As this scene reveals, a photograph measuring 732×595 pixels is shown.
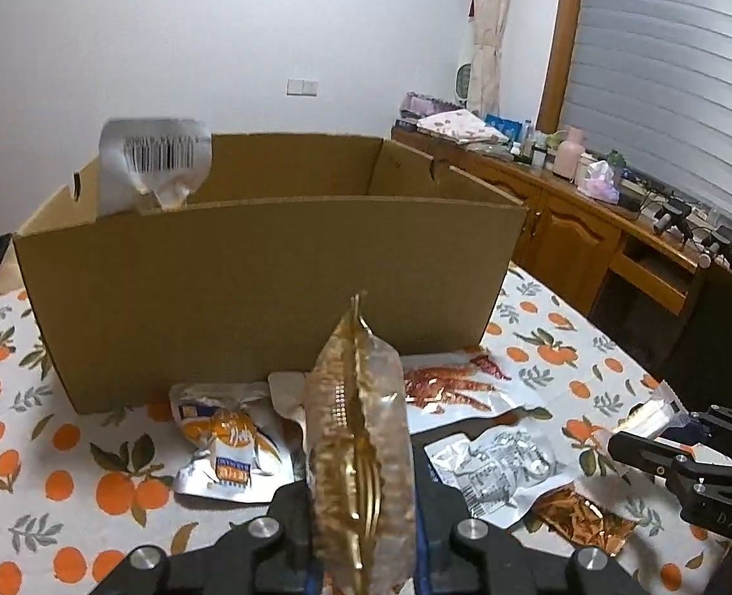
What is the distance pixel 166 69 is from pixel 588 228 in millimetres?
1996

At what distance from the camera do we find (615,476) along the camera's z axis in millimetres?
207

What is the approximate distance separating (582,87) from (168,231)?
2.11 m

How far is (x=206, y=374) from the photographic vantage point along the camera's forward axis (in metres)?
0.22

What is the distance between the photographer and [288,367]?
0.24 m

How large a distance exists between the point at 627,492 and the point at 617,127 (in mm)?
1875

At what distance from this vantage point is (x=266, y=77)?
1.81m

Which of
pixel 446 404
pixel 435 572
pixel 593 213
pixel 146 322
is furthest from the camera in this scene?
pixel 593 213

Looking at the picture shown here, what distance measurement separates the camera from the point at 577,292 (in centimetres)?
132.5

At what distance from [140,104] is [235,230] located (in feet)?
6.50

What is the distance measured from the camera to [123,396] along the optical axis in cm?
20.2

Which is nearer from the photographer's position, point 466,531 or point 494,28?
point 466,531

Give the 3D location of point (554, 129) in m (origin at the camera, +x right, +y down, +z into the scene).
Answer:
(0.962, -0.910, 1.763)

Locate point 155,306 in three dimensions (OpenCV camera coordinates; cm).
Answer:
(-10.8, 0.2, 18.2)

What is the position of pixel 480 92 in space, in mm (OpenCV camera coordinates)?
(611, -1145, 1899)

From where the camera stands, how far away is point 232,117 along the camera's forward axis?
6.046 feet

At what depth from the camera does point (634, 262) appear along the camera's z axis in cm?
110.0

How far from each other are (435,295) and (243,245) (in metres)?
0.13

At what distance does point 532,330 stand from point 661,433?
6.74 inches

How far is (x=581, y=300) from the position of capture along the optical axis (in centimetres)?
131.7

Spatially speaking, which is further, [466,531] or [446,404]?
[446,404]

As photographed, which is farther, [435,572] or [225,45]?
[225,45]

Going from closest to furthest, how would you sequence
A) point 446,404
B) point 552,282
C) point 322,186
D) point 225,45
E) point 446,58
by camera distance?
point 446,404 < point 322,186 < point 552,282 < point 225,45 < point 446,58
